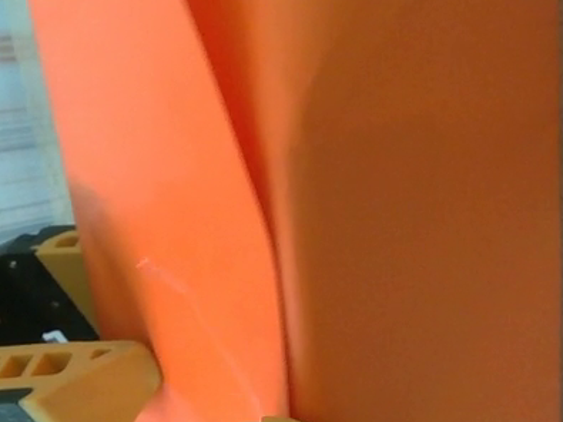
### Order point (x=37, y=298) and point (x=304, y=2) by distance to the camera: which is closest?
Point (x=304, y=2).

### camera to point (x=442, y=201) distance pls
10 cm.

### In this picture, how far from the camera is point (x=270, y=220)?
9 cm.

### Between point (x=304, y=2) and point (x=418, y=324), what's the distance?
6 cm.

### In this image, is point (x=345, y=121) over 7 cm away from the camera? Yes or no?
Yes.

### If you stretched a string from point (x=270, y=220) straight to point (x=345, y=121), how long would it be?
2 cm.

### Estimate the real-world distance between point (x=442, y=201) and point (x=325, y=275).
3 cm.

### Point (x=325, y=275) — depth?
9 cm.

